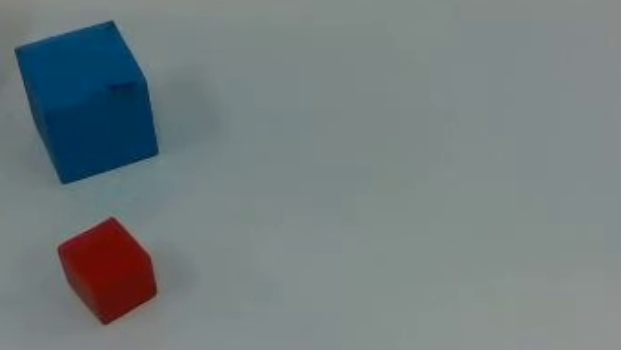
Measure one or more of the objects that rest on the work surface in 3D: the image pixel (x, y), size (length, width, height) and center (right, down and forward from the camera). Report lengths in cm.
- red cube: [104, 265]; [3.2, 3.0, 2.7]; [-8.6, 4.4, 47.2] cm
- blue cube: [88, 95]; [5.2, 4.6, 5.2]; [-10.6, -3.1, 52.9] cm

